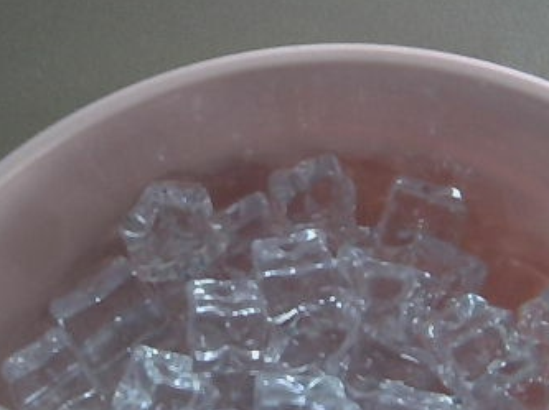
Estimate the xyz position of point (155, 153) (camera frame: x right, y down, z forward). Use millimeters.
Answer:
(-26, -11, 167)

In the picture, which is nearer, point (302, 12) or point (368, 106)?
point (368, 106)

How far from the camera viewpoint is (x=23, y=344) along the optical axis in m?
0.193

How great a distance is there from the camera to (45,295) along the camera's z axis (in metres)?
0.190

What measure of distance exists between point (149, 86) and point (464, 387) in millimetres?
111

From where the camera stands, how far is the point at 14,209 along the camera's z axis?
14.9 centimetres

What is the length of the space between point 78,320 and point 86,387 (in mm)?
17

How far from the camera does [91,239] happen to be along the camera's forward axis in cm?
18.6

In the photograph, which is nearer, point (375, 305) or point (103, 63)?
point (375, 305)

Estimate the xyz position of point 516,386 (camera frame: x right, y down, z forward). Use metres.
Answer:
(0.060, 0.045, 0.194)

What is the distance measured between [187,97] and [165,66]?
0.101m

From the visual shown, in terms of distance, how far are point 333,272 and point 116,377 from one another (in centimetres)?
6.1

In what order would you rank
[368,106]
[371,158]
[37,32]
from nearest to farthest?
[368,106] → [371,158] → [37,32]

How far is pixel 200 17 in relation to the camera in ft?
0.790

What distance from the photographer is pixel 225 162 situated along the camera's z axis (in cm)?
18.4

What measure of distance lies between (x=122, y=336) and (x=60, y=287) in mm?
20

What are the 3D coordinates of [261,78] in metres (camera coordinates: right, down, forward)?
(-0.003, -0.024, 0.143)

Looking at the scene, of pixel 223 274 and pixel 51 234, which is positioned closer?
pixel 51 234

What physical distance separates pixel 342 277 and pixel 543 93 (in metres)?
0.073

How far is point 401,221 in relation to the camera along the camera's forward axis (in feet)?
0.641

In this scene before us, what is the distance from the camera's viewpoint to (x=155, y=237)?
19.1 centimetres

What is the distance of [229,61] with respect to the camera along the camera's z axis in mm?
139

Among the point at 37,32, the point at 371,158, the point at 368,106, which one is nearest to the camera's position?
the point at 368,106
